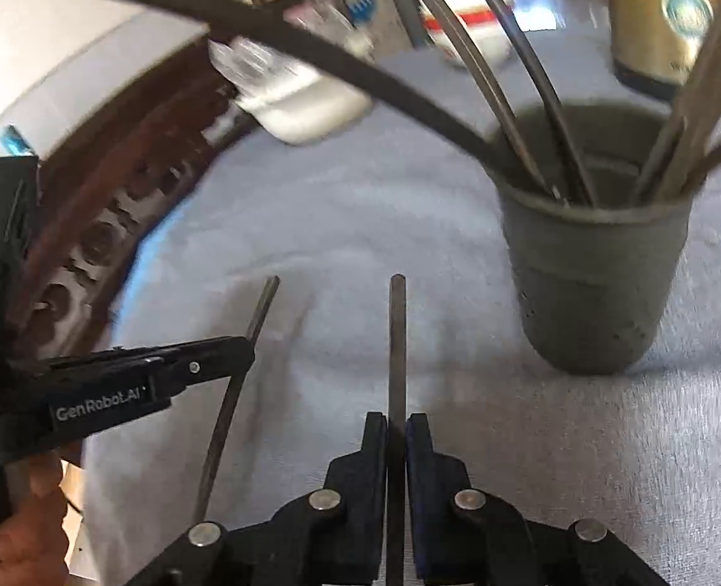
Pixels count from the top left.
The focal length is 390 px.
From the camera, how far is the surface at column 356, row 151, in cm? 39.0 centimetres
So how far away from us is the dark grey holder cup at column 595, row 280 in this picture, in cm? 11.5 centimetres
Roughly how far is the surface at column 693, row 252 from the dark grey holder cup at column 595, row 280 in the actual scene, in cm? 12.7 centimetres
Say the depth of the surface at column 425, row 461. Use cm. 9.1 centimetres
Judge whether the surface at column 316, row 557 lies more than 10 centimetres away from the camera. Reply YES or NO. NO
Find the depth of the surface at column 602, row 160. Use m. 0.139 metres
